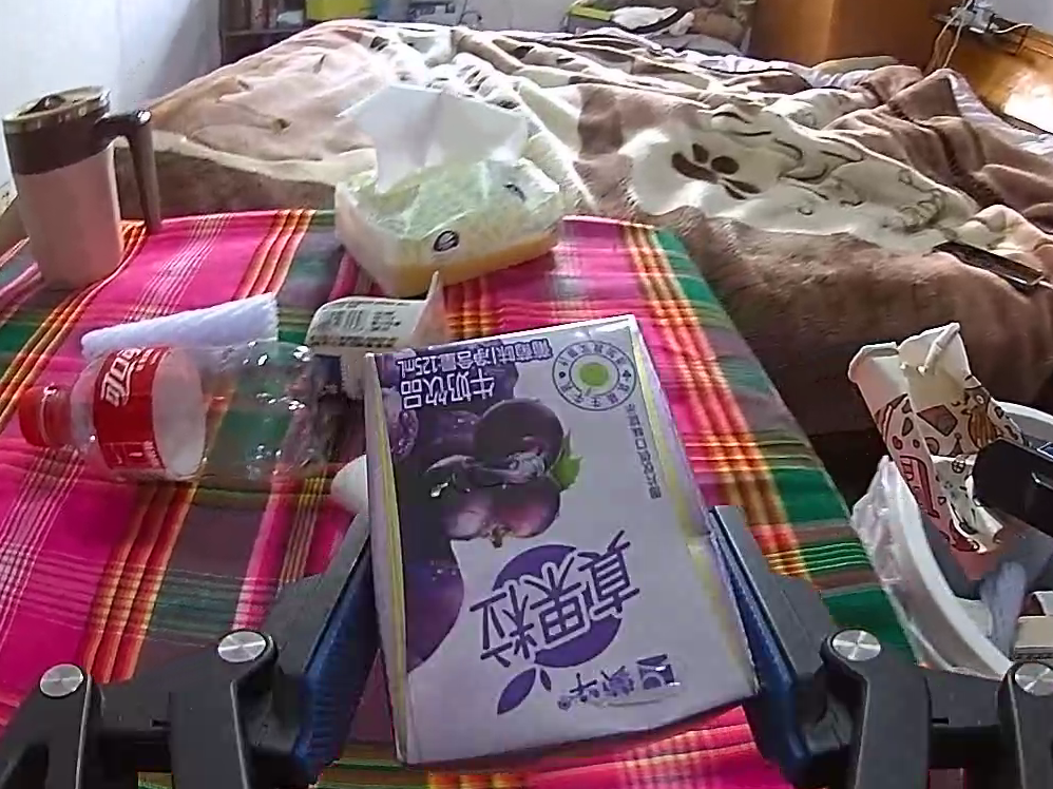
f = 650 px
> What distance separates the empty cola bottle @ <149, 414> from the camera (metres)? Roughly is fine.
I'd estimate 0.22 metres.
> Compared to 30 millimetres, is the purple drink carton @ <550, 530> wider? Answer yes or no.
Yes
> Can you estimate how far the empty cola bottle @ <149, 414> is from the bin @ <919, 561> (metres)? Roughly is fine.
Just about 0.34 metres.
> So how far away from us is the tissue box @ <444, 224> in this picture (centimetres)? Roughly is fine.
Depth: 38 centimetres.
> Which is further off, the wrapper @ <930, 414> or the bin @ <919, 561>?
I think the bin.
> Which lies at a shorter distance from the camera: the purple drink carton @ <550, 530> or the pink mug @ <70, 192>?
Should be the purple drink carton.
